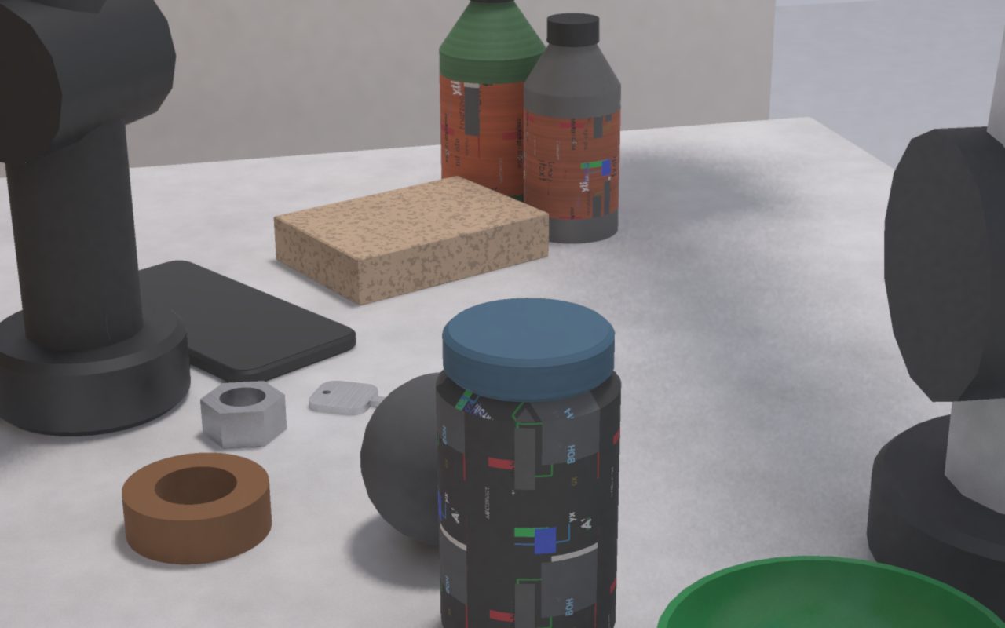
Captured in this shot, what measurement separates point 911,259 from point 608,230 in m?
0.385

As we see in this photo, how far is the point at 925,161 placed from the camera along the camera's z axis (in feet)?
1.939

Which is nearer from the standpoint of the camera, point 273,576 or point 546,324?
point 546,324

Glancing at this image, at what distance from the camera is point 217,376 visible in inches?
31.49

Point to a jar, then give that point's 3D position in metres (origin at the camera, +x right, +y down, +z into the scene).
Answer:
(528, 466), at (0.008, 0.049, 0.539)

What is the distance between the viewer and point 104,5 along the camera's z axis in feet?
2.332

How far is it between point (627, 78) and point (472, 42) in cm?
33.0

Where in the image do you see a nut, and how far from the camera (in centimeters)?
(243,414), 72.7 centimeters

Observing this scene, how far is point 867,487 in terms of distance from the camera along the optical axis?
696 mm

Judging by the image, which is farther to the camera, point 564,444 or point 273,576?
point 273,576

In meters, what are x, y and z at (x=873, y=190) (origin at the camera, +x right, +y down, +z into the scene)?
(0.235, -0.078, 1.068)

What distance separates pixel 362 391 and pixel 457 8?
531 millimetres

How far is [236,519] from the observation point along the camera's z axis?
2.105 feet

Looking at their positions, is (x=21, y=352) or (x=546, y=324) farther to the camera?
(x=21, y=352)

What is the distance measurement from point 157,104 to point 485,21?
0.287 meters

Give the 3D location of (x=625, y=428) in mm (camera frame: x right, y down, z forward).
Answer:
(55, 51, 749)

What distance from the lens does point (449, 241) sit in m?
0.910

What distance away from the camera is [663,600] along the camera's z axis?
0.616 meters

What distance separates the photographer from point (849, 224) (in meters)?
1.005
